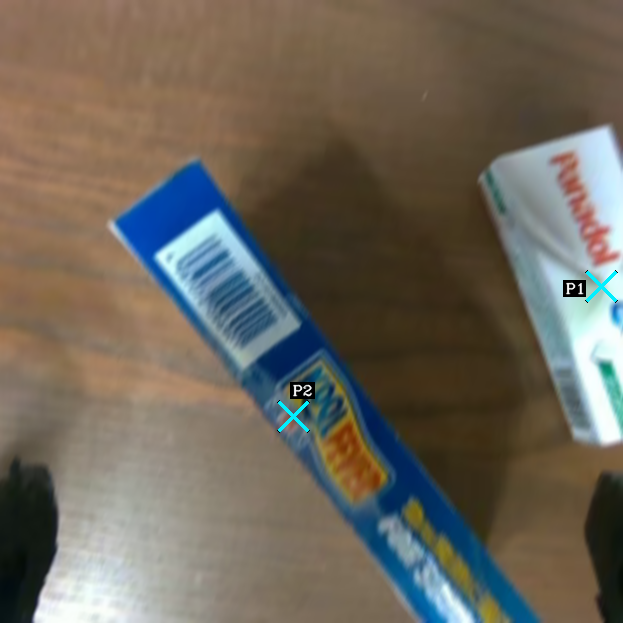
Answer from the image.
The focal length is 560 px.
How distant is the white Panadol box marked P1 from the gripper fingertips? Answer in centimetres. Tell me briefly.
Close to 17.0 cm.
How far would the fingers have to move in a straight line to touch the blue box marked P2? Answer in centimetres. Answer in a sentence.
The fingertips are 3.7 cm from the blue box marked P2.
